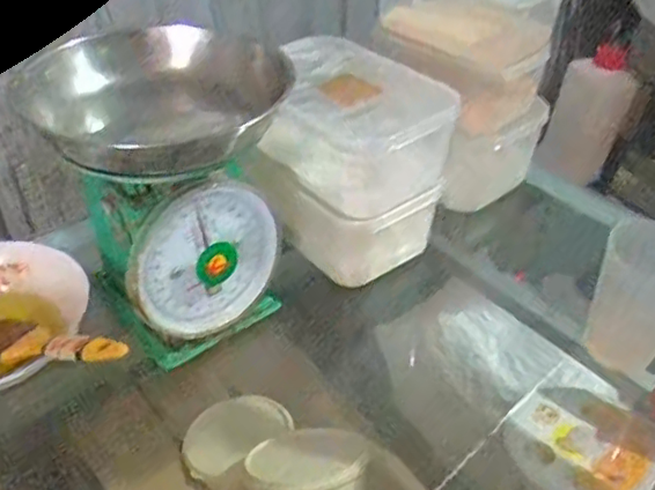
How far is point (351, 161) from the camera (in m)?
0.562
